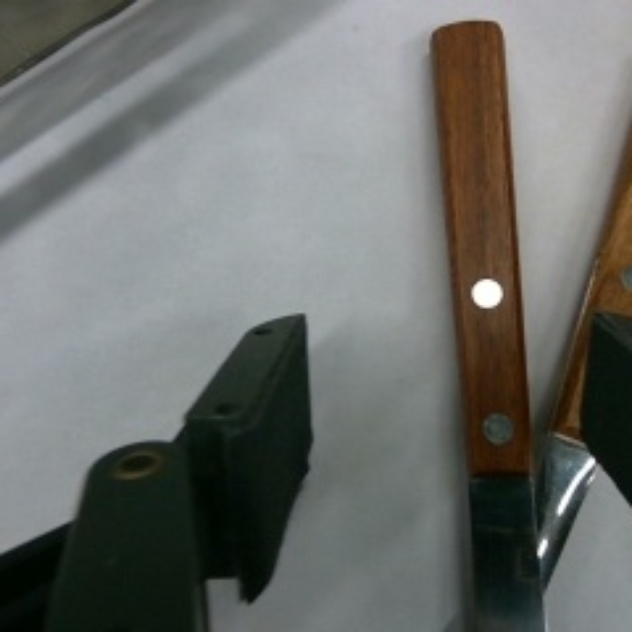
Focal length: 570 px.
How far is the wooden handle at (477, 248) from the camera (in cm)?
11.8
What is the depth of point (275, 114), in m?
0.126
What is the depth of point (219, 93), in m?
0.124
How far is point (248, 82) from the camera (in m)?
0.125
